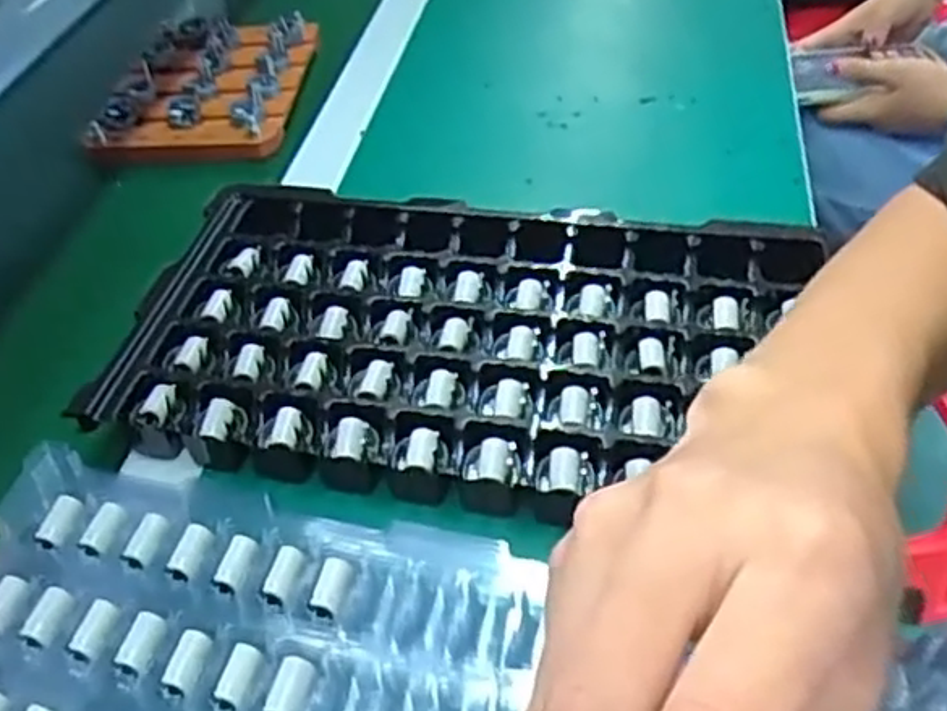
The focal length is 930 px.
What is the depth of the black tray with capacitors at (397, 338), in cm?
48.1
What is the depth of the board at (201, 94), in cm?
74.4
